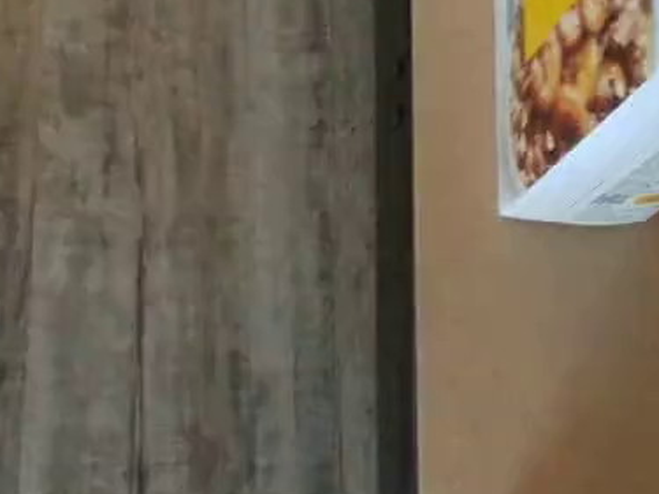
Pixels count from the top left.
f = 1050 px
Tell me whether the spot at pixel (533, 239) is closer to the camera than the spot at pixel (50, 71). yes
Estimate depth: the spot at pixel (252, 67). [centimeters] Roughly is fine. ~49 cm
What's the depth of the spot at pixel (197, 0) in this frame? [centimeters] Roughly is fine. ~50 cm
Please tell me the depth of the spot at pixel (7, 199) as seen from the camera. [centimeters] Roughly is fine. ~46 cm
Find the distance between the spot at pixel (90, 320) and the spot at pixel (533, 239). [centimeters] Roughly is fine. ~19 cm
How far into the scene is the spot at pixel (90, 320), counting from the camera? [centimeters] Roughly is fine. ~45 cm
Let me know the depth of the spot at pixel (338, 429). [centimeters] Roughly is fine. ~45 cm
